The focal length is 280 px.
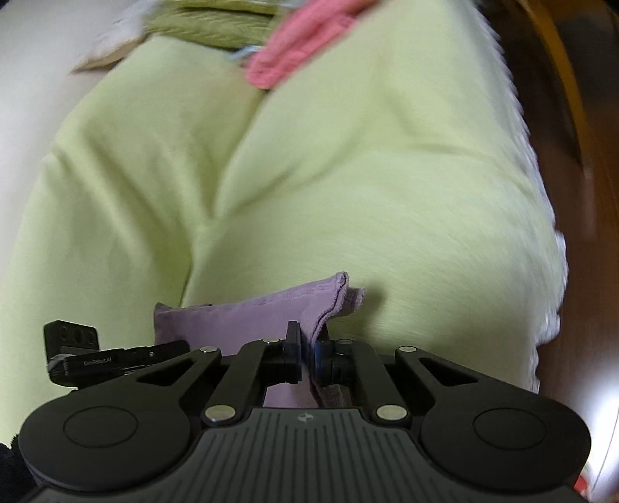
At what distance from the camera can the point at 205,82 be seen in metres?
0.599

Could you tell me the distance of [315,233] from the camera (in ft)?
0.924

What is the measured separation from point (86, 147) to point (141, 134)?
13.4 cm

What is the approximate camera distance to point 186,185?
0.600 metres

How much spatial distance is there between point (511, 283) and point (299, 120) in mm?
409

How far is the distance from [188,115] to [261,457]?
2.341 ft

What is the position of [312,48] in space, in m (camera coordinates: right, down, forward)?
(0.014, -0.463, 0.499)

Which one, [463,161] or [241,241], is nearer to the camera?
[463,161]

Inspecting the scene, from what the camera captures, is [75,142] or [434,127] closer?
[434,127]

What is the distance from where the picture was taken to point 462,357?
13.7 centimetres

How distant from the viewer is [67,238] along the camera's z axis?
0.442 m

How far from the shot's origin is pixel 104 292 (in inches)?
19.13

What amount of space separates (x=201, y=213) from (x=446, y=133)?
552 mm

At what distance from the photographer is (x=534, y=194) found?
0.554 feet

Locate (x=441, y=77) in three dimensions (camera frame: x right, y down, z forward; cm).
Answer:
(13.9, -19.0, 22.7)

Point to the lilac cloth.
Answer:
(247,313)

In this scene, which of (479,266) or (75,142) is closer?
(479,266)

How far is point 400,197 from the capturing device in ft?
0.689
